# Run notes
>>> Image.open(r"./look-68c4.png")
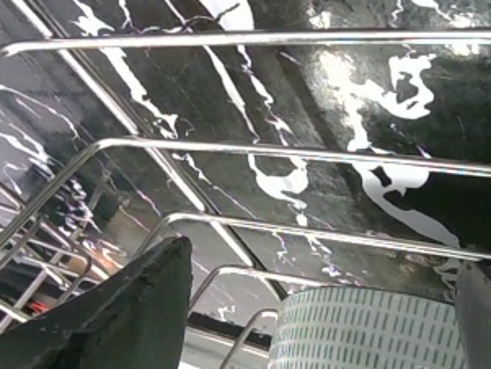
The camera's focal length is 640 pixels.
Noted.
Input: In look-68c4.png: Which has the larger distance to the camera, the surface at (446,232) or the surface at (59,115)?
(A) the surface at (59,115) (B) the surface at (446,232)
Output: A
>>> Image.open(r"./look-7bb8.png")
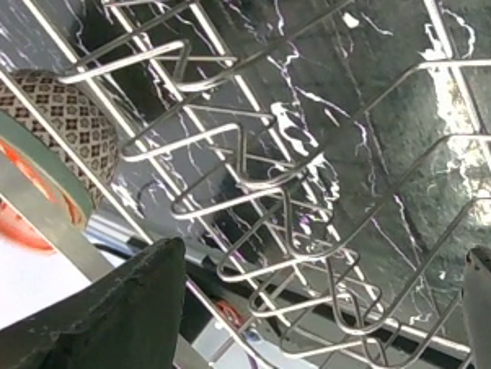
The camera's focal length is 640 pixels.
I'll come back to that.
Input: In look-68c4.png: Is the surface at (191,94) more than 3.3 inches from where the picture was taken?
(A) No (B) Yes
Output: B
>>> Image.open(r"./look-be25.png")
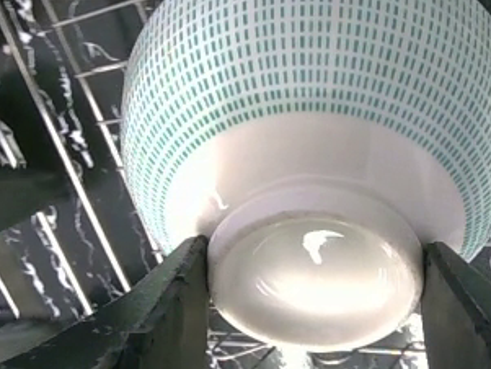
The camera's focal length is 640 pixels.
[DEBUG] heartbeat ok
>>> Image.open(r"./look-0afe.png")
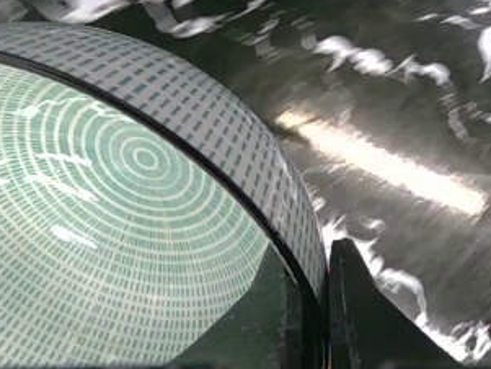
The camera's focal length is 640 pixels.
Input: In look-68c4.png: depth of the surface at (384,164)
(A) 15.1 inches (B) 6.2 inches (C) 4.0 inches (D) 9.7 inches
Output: B
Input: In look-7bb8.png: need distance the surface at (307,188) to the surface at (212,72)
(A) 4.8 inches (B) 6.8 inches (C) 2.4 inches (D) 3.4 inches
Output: D
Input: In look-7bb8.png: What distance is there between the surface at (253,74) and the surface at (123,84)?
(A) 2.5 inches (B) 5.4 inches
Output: B
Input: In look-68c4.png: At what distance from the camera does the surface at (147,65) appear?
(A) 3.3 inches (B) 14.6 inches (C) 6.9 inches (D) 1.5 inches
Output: C
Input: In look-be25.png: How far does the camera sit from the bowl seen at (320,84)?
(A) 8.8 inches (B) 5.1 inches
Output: B
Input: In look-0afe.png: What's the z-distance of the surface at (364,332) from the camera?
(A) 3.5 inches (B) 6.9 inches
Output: A
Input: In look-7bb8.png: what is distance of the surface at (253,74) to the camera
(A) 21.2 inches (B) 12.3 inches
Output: B
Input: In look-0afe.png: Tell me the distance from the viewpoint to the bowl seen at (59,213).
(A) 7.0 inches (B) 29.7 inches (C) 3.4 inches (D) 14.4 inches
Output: A
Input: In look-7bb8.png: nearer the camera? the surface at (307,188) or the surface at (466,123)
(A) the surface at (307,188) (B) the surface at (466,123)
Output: B
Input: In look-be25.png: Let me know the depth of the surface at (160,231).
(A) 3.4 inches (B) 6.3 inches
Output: B
